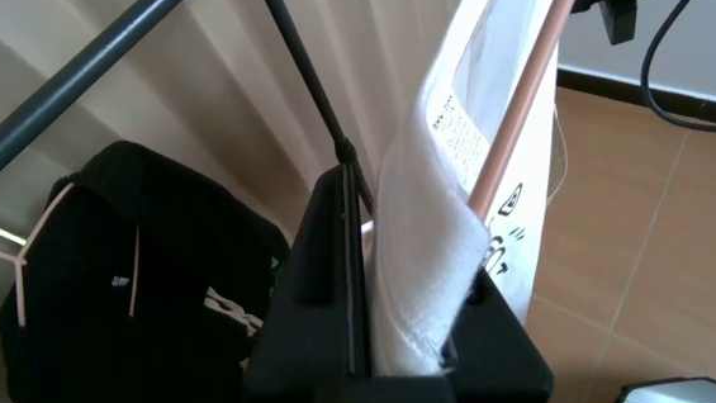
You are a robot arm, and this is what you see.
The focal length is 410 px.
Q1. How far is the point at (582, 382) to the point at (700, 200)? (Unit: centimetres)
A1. 69.8 centimetres

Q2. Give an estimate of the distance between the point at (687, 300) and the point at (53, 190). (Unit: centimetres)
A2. 151.4 centimetres

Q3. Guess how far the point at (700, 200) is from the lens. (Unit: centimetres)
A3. 131.0 centimetres

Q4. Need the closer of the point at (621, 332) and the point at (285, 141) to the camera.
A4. the point at (285, 141)

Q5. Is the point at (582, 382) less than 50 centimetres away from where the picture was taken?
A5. no

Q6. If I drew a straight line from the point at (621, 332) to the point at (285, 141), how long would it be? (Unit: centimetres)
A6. 109.6 centimetres

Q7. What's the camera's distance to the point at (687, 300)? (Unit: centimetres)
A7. 119.0 centimetres

